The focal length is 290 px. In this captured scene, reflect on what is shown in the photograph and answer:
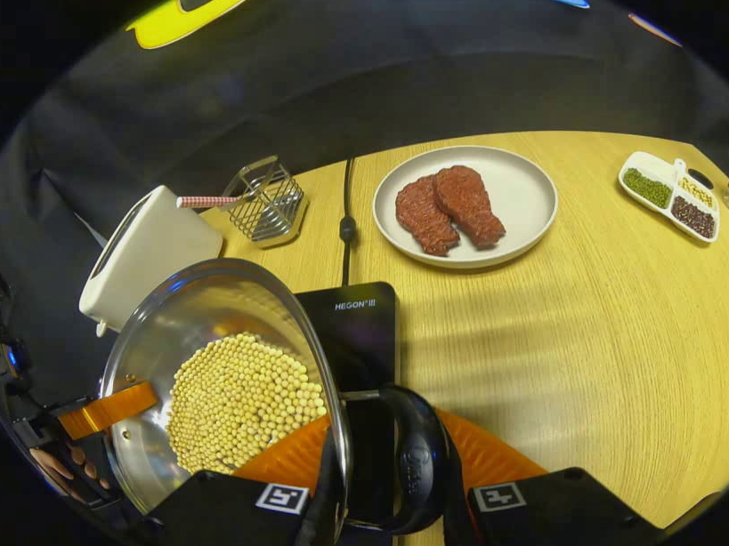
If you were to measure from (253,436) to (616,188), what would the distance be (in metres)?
0.49

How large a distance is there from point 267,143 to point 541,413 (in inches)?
22.38

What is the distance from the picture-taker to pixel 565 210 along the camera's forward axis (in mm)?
258

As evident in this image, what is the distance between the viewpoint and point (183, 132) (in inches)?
15.76

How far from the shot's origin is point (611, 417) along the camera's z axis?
128 millimetres

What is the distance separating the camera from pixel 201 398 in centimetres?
20.8

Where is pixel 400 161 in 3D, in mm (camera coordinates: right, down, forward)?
(53, -199, 415)

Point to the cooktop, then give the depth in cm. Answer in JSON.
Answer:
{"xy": [356, 333], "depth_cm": 19.3}

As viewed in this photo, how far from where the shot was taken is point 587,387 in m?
0.15

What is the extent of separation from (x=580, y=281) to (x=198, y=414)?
1.238 ft

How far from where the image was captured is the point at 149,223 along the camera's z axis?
291mm

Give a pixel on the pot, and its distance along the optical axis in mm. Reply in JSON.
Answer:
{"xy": [164, 350], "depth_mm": 227}

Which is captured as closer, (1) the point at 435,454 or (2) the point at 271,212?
(1) the point at 435,454

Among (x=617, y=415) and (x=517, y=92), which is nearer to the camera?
(x=617, y=415)

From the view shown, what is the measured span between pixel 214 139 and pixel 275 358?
47.1 centimetres

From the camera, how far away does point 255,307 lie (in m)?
0.20

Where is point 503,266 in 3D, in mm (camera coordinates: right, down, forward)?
(131, -9, 249)

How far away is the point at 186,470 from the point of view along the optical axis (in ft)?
0.50

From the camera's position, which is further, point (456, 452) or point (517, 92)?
point (517, 92)

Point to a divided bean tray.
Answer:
(669, 195)
